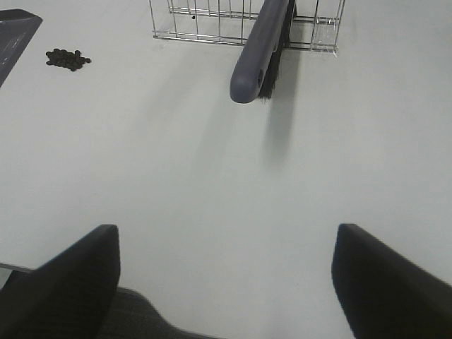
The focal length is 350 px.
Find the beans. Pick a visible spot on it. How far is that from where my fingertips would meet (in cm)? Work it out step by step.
Where the fingertips would meet: pixel (226, 249), depth ≈ 12.0 cm
Beans: pixel (67, 58), depth ≈ 55.0 cm
Forward = object depth − fingertip depth = 55.0 − 12.0 = 43.0 cm
Right of the fingertips ≈ -24.5 cm
Down from the fingertips ≈ -18.4 cm
Straight-line distance = √(forward² + right² + down²) = √(43.0² + (-24.5)² + (-18.4)²) = 52.8 cm
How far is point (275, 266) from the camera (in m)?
0.342
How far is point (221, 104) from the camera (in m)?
0.482
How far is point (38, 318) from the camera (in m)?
0.071
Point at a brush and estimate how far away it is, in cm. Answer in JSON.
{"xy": [261, 49], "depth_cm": 35.1}
